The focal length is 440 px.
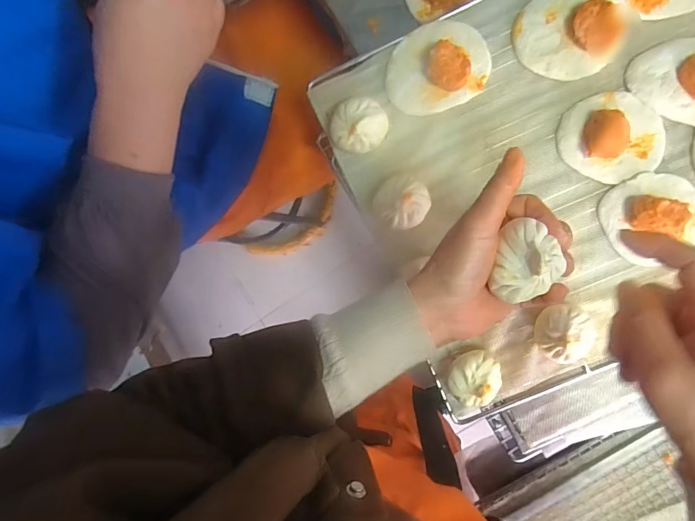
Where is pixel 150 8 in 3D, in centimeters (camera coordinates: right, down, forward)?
(-14.4, -18.6, 33.8)

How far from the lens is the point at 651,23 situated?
392 mm

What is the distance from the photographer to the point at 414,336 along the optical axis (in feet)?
0.936

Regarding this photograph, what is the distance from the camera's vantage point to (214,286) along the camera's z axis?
1269 mm

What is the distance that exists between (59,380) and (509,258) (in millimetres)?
329

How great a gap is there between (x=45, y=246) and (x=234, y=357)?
17.7cm

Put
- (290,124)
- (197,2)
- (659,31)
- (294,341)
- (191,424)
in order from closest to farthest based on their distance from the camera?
1. (191,424)
2. (294,341)
3. (197,2)
4. (659,31)
5. (290,124)

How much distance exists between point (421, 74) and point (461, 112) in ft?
0.180

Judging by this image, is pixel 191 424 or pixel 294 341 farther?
pixel 294 341

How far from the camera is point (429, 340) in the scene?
0.289 metres

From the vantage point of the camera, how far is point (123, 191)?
347 millimetres

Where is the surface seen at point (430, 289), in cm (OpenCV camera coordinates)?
(5.4, 1.9, 27.9)

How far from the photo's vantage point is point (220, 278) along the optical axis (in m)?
1.266

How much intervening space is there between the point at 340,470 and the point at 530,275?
15.9 cm

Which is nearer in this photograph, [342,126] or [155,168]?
[155,168]

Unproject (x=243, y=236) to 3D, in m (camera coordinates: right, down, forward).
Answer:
(-0.258, -0.059, 1.132)

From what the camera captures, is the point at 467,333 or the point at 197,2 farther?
the point at 197,2

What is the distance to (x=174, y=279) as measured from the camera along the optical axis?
1.245 metres

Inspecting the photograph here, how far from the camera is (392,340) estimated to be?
0.285 metres

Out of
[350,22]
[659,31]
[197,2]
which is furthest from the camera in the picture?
[350,22]

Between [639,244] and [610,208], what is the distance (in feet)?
0.600

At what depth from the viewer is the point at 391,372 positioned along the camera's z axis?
294 mm

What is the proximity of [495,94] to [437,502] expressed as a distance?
14.15 inches
